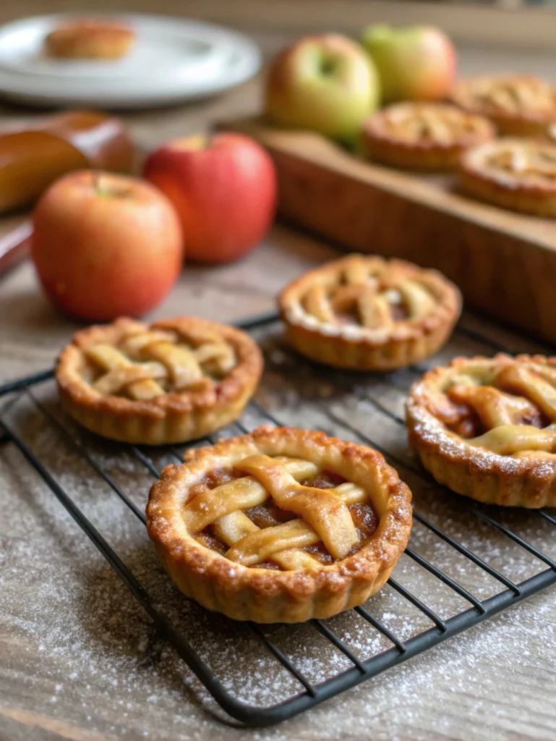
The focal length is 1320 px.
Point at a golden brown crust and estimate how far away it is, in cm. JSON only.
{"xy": [269, 582], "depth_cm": 42.7}
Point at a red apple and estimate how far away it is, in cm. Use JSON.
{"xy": [105, 244], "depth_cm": 60.6}
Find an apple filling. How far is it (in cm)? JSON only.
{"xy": [281, 515], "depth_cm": 46.6}
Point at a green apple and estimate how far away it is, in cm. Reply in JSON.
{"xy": [322, 86], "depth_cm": 75.9}
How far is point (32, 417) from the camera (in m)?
0.557
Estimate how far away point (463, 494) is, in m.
0.498
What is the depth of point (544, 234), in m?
0.620
